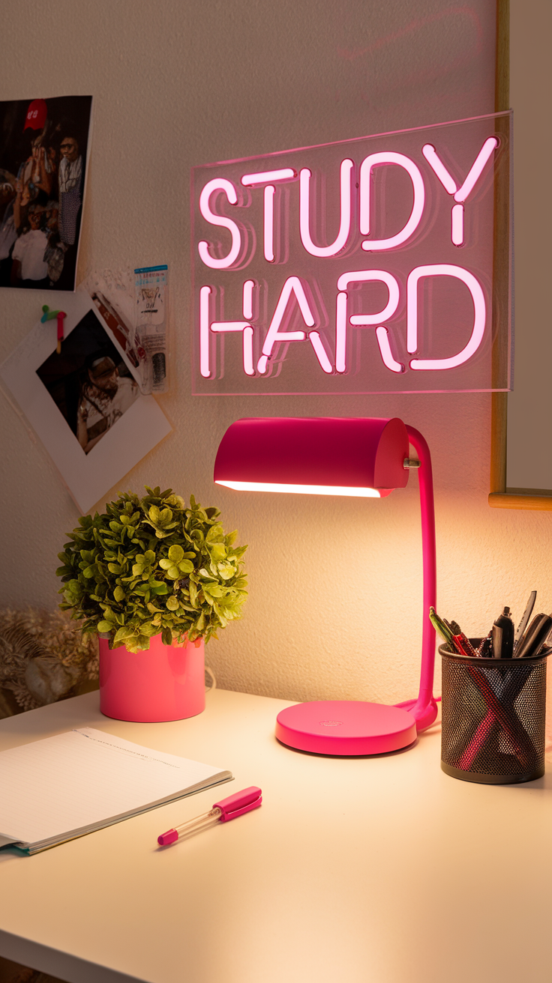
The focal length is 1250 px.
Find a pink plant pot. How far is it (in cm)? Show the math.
Position in the image: (151, 681)
Endpoints: (100, 684), (204, 679)
Apparent size = sqrt((204 - 100)^2 + (684 - 679)^2) = 104 px
Physical size ≈ 11.3 cm
Distance = focal length * physical size / apparent size = 1250 * 11.3 / 104 = 135.8 cm
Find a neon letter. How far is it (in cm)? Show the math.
Position in the image: (453, 184)
Endpoints: (454, 244), (489, 137)
Apparent size = sqrt((489 - 454)^2 + (244 - 137)^2) = 113 px
Physical size ≈ 11.6 cm
Distance = focal length * physical size / apparent size = 1250 * 11.6 / 113 = 128.3 cm
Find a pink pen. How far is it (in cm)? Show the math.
Position in the image: (215, 814)
Endpoints: (158, 843), (261, 793)
Apparent size = sqrt((261 - 158)^2 + (843 - 793)^2) = 114 px
Physical size ≈ 10.2 cm
Distance = focal length * physical size / apparent size = 1250 * 10.2 / 114 = 111.8 cm
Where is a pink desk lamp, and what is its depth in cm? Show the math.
Position in the image: (361, 476)
Endpoints: (320, 419), (379, 753)
Apparent size = sqrt((379 - 320)^2 + (753 - 419)^2) = 339 px
Physical size ≈ 34.4 cm
Distance = focal length * physical size / apparent size = 1250 * 34.4 / 339 = 126.8 cm
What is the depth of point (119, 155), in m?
1.587
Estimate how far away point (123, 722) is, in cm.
135.4
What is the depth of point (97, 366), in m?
1.619
